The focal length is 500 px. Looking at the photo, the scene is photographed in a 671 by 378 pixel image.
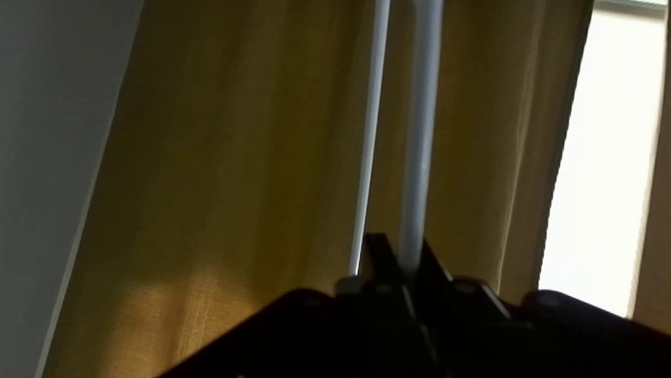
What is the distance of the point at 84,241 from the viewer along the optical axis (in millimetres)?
997

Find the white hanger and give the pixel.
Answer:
(423, 121)

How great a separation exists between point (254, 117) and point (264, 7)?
9.64 inches

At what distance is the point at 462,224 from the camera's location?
3.099ft

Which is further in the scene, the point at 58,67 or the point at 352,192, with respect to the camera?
the point at 58,67

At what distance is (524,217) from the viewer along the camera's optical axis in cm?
99.2

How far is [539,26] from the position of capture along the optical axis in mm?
1045

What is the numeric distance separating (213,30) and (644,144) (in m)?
0.954

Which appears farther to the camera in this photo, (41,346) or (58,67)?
(58,67)

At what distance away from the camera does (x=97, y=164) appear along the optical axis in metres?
1.096

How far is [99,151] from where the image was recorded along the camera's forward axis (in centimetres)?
110.4

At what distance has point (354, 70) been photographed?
1020 millimetres

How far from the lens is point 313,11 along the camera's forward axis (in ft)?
3.692

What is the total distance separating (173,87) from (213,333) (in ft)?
1.754

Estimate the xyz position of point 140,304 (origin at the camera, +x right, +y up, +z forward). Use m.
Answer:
(-0.382, -0.226, 0.946)

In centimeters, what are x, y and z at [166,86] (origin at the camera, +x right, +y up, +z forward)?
(-37.2, 22.3, 108.3)

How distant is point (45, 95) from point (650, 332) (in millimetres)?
1278
